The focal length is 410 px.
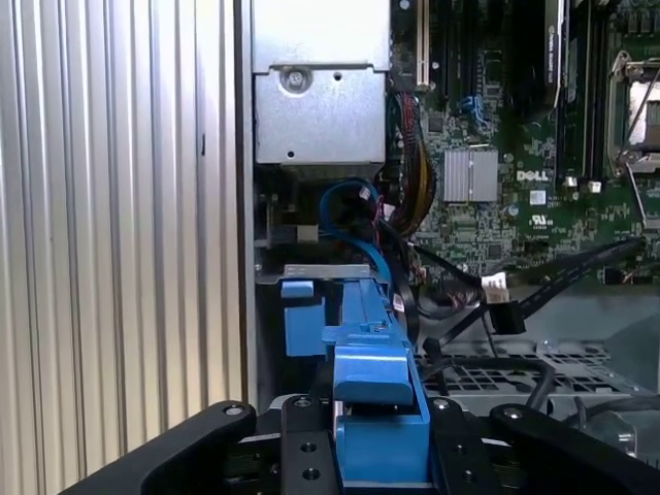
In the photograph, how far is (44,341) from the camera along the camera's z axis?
0.37 meters

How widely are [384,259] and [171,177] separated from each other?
21.6cm

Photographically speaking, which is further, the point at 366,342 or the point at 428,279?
the point at 428,279

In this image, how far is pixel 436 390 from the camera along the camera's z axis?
277 mm

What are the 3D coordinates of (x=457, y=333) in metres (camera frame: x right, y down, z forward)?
(0.105, 0.068, 0.338)

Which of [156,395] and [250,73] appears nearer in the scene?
[250,73]

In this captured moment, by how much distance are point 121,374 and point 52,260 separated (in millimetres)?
123

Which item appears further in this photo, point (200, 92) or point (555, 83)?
point (200, 92)

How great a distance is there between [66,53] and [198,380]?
31.4cm

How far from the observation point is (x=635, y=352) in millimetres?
288

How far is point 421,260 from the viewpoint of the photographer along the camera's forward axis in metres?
0.34

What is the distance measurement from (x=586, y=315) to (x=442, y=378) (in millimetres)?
176

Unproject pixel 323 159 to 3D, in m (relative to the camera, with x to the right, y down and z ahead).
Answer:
(-0.004, -0.044, 0.196)

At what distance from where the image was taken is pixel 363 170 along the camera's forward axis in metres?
0.22

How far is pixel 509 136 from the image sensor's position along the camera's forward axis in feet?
1.10

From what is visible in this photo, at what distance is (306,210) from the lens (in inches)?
10.72

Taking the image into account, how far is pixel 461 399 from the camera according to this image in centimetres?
27.2

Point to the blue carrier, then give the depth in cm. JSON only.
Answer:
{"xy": [373, 376], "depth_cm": 10.5}
